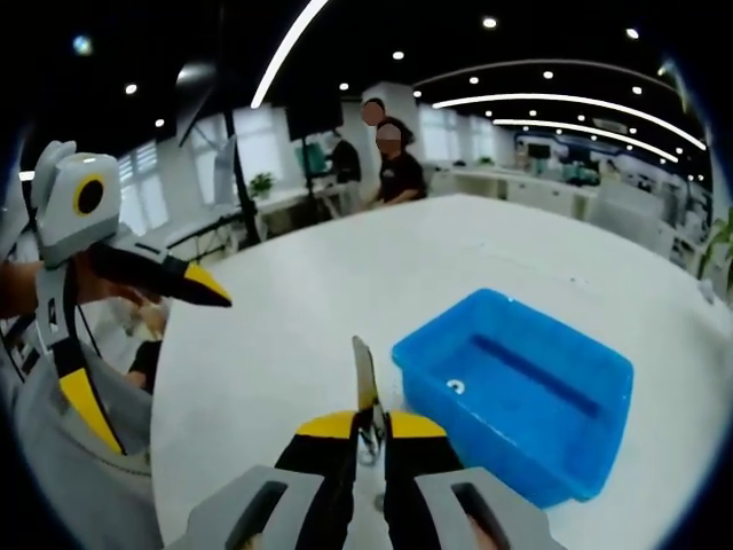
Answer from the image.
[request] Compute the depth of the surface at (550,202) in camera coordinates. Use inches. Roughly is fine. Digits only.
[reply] 66
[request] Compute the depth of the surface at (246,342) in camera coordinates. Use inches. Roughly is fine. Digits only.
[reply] 11
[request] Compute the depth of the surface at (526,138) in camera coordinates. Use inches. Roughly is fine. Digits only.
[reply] 145
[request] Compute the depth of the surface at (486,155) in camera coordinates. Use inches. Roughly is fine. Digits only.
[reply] 169
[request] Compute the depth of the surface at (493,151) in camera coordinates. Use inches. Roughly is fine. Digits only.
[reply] 168
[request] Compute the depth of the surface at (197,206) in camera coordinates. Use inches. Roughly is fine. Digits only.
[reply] 125
